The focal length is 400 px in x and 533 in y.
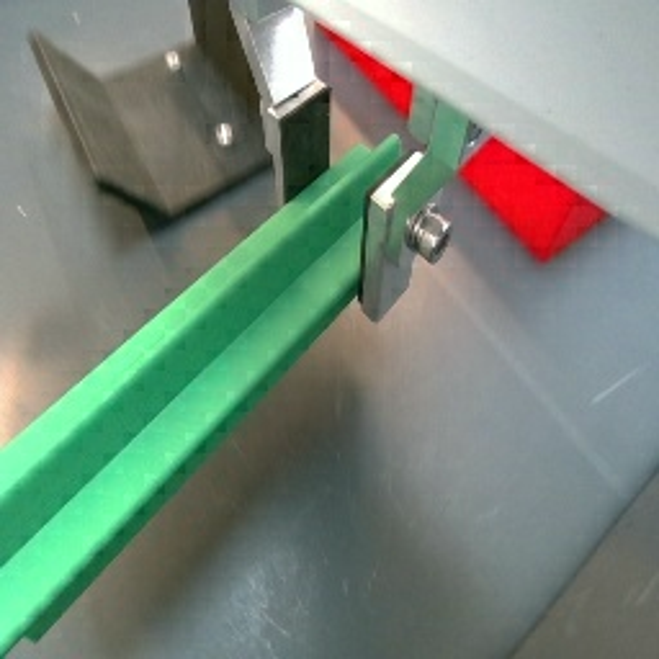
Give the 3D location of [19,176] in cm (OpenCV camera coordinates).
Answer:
(-17.8, -6.7, 23.4)

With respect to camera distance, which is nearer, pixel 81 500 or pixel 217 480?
pixel 81 500

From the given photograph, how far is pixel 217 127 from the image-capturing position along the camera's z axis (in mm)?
245

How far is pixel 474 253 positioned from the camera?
0.212 m

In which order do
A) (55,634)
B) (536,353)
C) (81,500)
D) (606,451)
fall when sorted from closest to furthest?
(81,500) < (55,634) < (606,451) < (536,353)

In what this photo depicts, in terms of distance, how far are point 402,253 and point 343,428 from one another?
0.063 metres

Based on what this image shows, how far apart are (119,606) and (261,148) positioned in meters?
0.185

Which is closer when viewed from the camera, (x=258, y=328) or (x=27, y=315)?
(x=258, y=328)

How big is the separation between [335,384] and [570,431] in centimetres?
10.0

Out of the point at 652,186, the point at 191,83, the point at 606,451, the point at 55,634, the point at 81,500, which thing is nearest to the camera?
the point at 652,186

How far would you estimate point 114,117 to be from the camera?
0.243m

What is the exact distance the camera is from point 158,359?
118 millimetres

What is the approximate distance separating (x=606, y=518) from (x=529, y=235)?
107mm

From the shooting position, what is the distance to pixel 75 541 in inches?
4.15

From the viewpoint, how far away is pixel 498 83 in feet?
0.211

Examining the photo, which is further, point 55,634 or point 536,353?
point 536,353

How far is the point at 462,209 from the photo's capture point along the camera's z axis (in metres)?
0.227

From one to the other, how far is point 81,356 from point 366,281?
0.436 ft

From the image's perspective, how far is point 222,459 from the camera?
0.161 m

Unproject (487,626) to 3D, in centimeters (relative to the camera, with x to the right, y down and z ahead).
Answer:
(5.7, 7.7, 13.6)

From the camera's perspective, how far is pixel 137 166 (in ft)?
0.722

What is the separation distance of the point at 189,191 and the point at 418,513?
169 millimetres

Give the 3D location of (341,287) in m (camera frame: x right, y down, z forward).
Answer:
(0.007, -0.012, 0.147)
